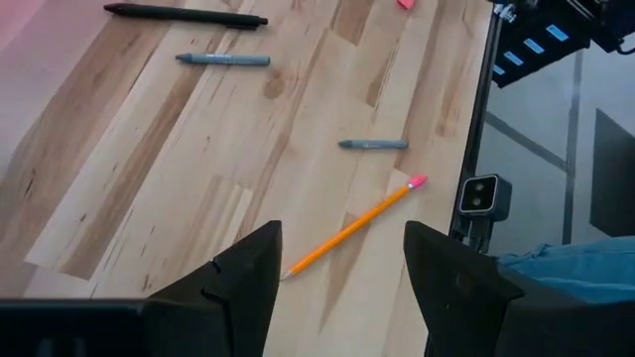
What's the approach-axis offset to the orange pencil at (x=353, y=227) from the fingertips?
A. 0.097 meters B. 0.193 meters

B

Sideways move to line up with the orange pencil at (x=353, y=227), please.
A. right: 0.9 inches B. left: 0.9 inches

A

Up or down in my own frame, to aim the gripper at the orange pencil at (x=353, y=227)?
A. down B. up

A

